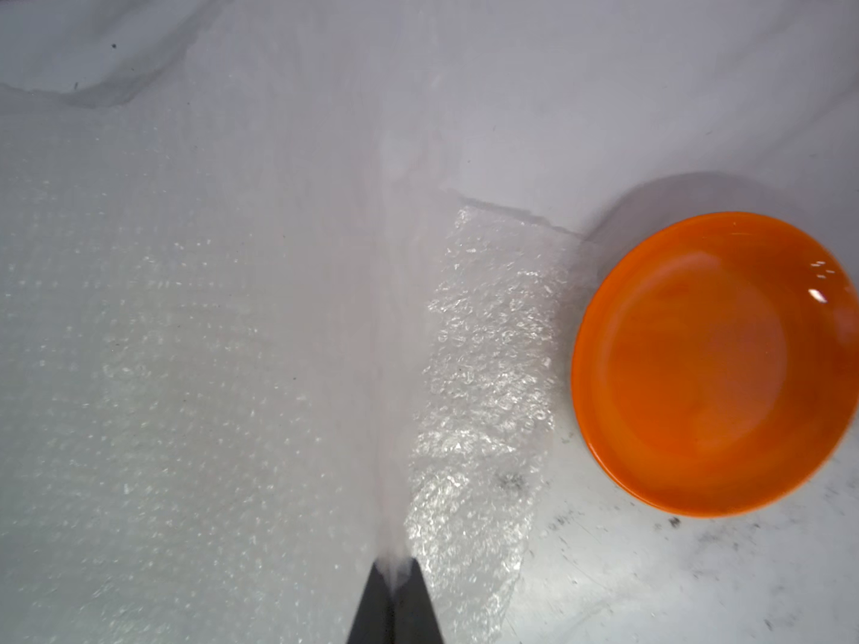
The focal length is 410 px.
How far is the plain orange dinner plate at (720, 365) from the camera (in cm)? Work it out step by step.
Real size ≈ 14.7 cm
Opposite edges: (599, 287), (839, 441)
Size in the image = √((839 - 599)² + (441 - 287)²) = 285 px
Depth = focal length · real size / size in the image = 410 · 14.7 / 285 = 21.1 cm
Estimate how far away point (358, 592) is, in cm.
25.4
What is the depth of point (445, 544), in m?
0.25
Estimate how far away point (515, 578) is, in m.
0.25
